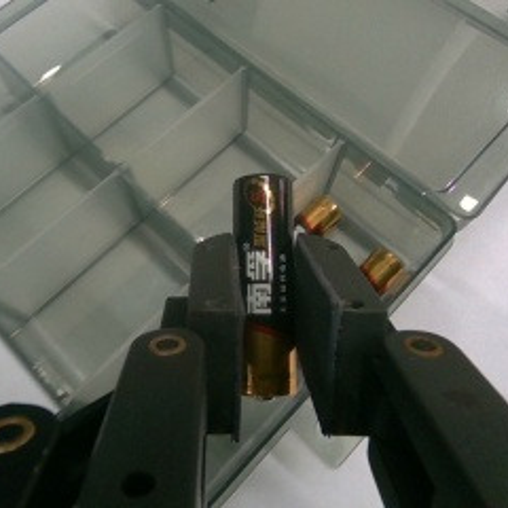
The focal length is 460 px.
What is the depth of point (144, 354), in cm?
6.9
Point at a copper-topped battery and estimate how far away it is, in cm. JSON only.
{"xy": [320, 216], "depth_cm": 18.3}
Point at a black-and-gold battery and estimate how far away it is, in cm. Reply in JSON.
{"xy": [263, 223], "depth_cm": 9.6}
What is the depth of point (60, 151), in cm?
20.5
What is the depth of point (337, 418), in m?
0.076
